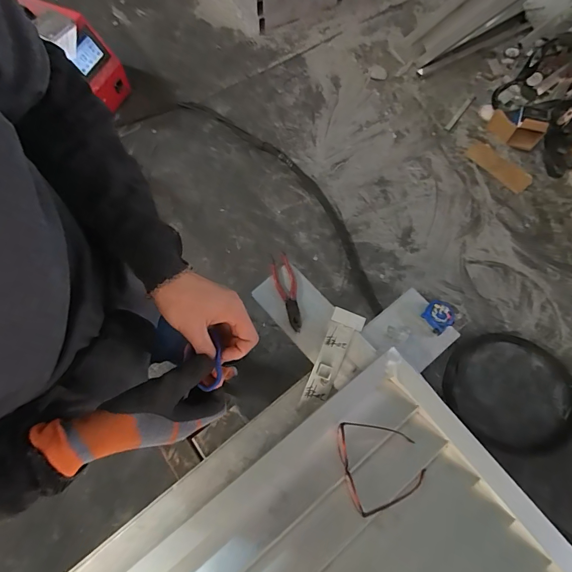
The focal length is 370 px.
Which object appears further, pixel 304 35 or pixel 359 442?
pixel 304 35

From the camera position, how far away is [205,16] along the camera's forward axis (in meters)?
2.067

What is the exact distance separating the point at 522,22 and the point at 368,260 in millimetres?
1497

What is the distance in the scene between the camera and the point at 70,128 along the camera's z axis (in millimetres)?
367

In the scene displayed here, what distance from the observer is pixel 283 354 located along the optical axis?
140.6cm

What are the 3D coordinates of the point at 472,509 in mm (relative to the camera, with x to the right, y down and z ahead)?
(336, 403, 660)

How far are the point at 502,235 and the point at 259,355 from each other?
115.4cm

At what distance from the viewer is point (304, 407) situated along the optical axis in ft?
2.443

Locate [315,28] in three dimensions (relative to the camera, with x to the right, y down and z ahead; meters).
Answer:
(0.164, -1.415, 2.009)

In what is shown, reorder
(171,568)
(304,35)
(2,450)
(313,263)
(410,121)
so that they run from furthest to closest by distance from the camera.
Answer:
(304,35)
(410,121)
(313,263)
(171,568)
(2,450)

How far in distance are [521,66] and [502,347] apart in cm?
142.2

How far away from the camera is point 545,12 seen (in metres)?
1.723

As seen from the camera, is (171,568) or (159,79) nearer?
(171,568)

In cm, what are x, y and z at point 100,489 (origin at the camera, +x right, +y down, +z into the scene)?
(-60.1, 65.7, 118.3)

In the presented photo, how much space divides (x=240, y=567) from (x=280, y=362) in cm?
81.2

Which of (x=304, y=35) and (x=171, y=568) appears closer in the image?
(x=171, y=568)

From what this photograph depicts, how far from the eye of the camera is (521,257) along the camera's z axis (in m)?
1.538

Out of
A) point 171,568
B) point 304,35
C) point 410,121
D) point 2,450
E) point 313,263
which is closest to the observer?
point 2,450

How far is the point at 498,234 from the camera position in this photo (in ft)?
5.182

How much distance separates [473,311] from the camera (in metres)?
1.453

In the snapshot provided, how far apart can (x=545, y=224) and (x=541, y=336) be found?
0.509m

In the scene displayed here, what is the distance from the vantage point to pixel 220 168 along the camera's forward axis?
1694mm

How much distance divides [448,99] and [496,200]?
580 millimetres
